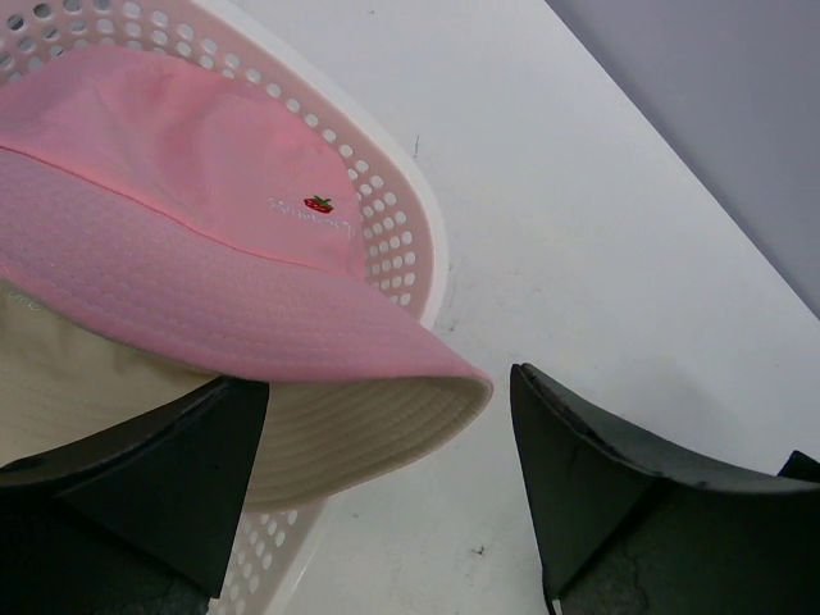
For the pink bucket hat at (169, 163) to reach the white basket at (209, 32), which vertical direction in the image does it need to move?
up
Would reaching the brim at (368, 391) require the gripper fingertips to move farther than 3 in in a straight line? Answer yes or no.
no
The brim at (368, 391) stays put; if you carried the white basket at (209, 32) there, would you move it right or left across the image?
right
In this photo, is the pink bucket hat at (169, 163) on the left or the right side of the gripper?
left
